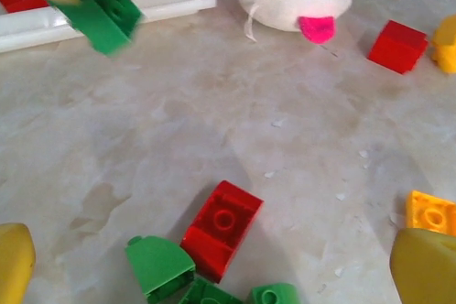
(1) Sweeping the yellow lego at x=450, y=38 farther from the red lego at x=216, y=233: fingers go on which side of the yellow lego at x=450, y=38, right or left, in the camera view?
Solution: Left
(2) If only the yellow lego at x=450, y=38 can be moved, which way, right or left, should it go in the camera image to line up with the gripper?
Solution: Left
